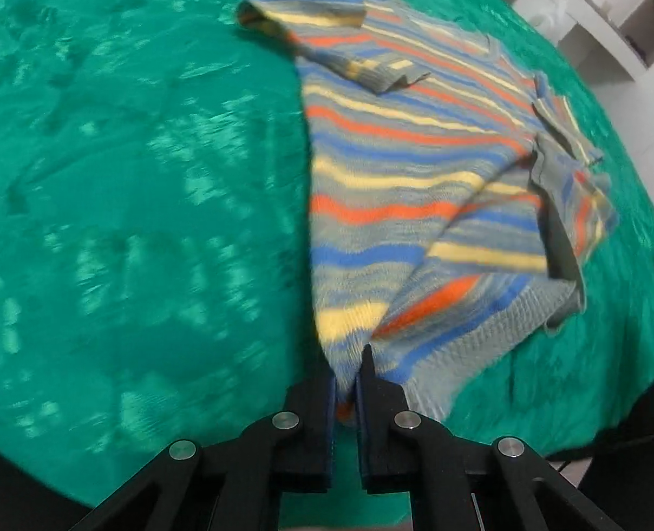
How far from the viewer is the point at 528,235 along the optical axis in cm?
19.9

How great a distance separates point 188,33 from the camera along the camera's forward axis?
0.208m

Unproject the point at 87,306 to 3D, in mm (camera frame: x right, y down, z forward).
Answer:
(-111, 18, 124)

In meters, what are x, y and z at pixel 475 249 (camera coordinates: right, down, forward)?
(0.087, -0.010, 0.183)

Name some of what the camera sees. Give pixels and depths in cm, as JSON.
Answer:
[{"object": "green bedspread", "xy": [103, 180], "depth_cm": 14.7}, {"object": "small striped sweater", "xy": [417, 180], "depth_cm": 18.5}]

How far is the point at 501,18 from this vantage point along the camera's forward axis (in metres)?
0.514

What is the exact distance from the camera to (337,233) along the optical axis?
0.151 meters

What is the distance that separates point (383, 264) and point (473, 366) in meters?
0.073

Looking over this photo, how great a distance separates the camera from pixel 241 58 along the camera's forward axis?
0.211 metres

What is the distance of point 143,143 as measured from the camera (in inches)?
6.37

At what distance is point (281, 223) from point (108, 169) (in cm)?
10.4

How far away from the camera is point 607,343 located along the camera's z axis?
23.5 cm

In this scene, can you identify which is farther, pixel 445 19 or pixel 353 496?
pixel 445 19

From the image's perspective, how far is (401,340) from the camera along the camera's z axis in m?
0.143

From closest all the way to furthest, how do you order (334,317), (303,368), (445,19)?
(334,317)
(303,368)
(445,19)

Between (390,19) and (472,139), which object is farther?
(390,19)

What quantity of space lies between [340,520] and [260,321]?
4.22 inches

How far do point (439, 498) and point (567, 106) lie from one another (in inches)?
21.40
